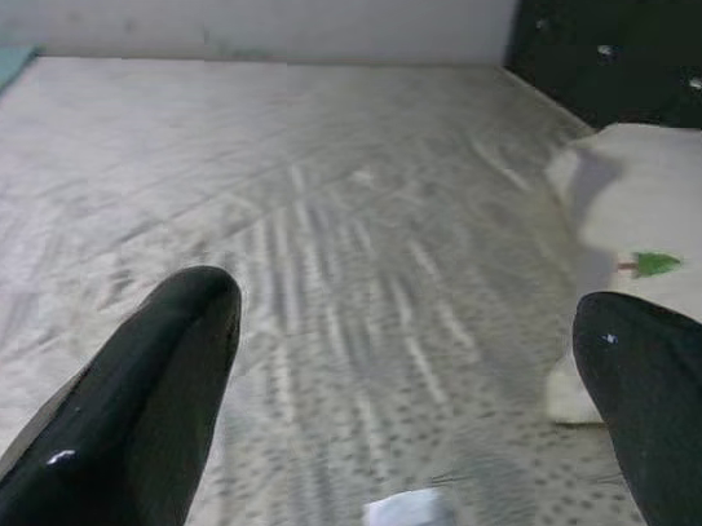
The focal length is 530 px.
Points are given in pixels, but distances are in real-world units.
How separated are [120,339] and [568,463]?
484 millimetres

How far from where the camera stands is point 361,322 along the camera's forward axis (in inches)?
23.58

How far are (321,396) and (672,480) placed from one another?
0.455m

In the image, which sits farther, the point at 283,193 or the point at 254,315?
the point at 283,193

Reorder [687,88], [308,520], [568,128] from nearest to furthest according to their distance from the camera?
[308,520] < [687,88] < [568,128]

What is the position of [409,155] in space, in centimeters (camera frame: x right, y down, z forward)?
(10.8, -19.7, 97.2)

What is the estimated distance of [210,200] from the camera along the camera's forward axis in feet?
2.599

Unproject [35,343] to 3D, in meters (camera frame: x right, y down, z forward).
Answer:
(-0.319, 0.082, 0.546)

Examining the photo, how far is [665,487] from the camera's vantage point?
7.4cm

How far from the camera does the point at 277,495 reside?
42.6 cm

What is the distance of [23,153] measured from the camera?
87.2 centimetres

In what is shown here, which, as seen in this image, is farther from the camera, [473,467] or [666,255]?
[666,255]

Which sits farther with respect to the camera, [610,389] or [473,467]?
[473,467]

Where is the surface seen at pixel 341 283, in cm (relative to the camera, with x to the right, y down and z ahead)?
(-1.0, 2.6, 65.4)

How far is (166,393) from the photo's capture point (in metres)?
0.069

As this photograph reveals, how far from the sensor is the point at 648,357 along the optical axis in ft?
0.253

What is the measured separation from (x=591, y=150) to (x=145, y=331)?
838mm

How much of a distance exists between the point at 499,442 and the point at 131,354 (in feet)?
1.533

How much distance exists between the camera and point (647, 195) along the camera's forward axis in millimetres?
617

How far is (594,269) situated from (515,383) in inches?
6.39

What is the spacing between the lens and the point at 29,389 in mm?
500

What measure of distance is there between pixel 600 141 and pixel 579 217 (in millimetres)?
188

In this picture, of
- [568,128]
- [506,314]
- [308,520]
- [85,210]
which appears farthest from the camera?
[568,128]
